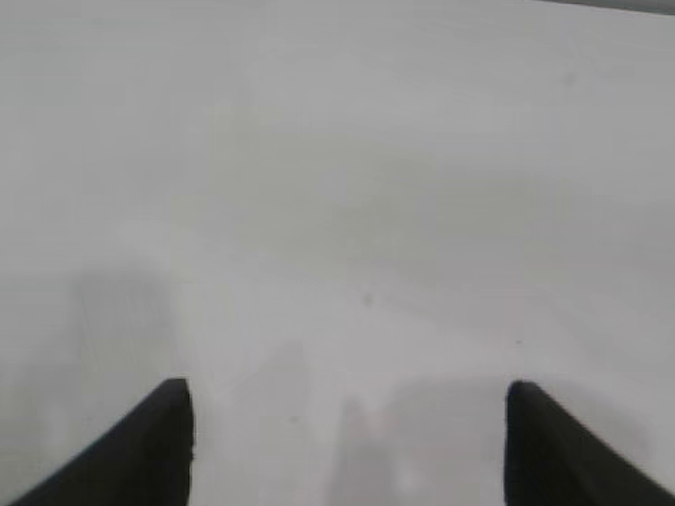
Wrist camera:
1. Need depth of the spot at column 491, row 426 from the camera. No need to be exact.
0.24 metres.
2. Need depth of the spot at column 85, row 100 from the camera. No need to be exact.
0.33 metres.
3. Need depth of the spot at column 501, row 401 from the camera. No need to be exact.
0.24 metres.
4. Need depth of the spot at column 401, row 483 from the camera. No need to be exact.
0.24 metres.
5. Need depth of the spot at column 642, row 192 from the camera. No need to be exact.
0.26 metres.
